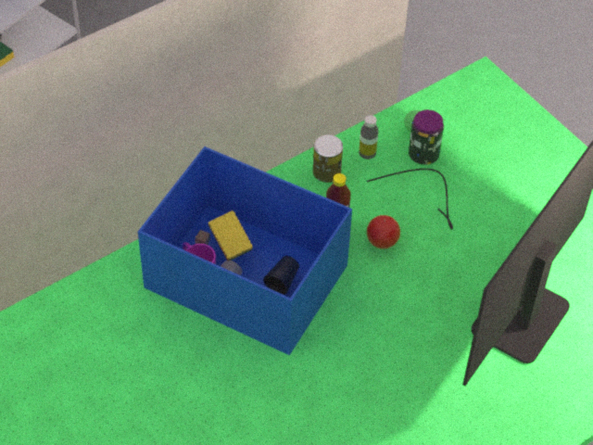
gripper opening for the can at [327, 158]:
0.07 m.
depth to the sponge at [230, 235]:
3.24 m.
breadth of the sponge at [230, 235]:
0.07 m.
